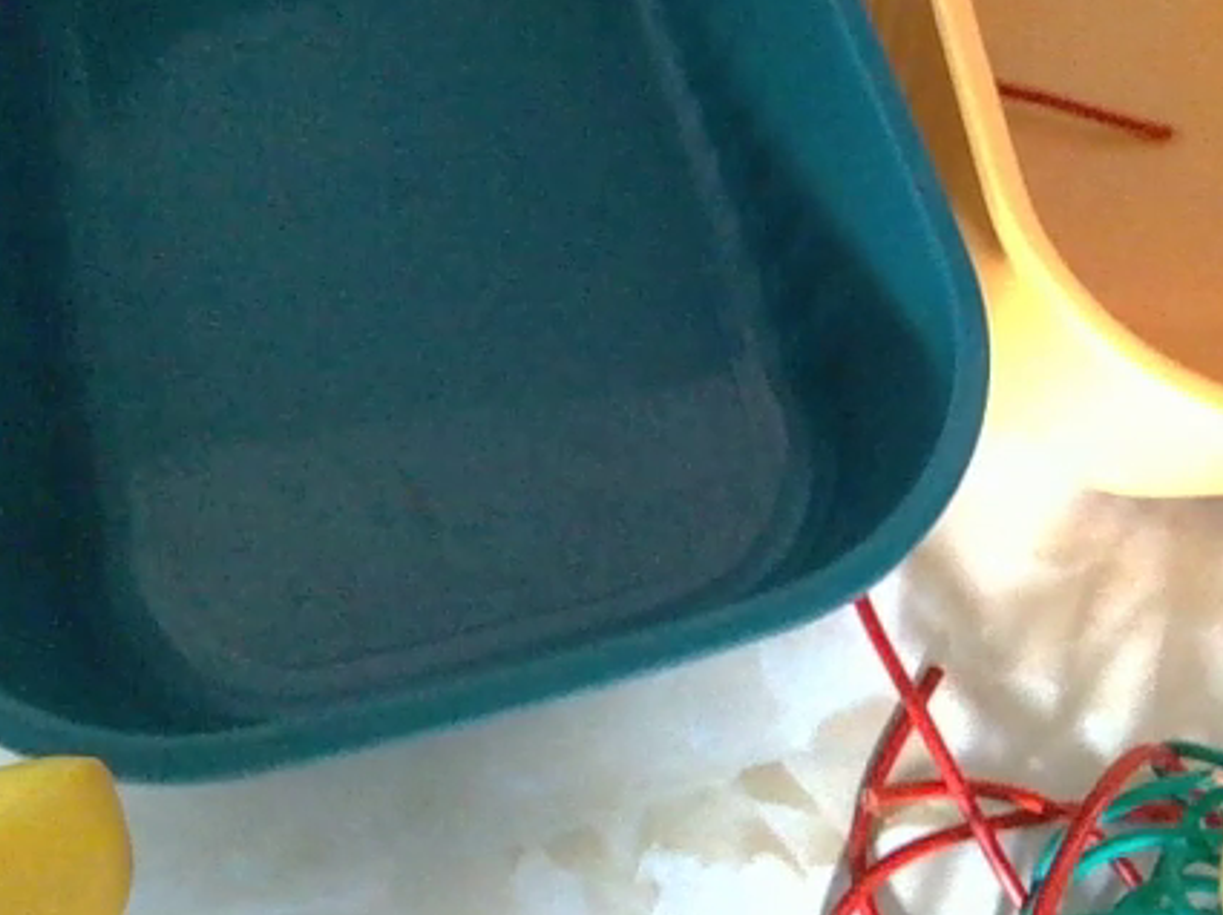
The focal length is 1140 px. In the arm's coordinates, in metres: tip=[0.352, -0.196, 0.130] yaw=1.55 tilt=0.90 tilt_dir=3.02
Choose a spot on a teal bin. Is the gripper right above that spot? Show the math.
Teal bin: at (916, 231)
Where the gripper would land: (583, 886)
Error right in the image ≈ 0.045 m
Error up in the image ≈ 0.095 m
Image right, in the arm's axes = (cos(yaw), sin(yaw)) = (cos(1.55), sin(1.55)) = (0.021, 1.000)
Image up, in the arm's axes = (-sin(yaw), cos(yaw)) = (-1.000, 0.021)
Move = error right × image right + error up × image up = 0.045 × (0.021, 1.000) + 0.095 × (-1.000, 0.021) = (-0.094, 0.047) m
New position = tip + move = (0.352, -0.196) + (-0.094, 0.047) = (0.258, -0.149) m
Distance to move = √((-0.094)² + 0.047²) = 0.105 m
Lined up (within 0.02 m)? 0.105 ≥ 0.02, so no
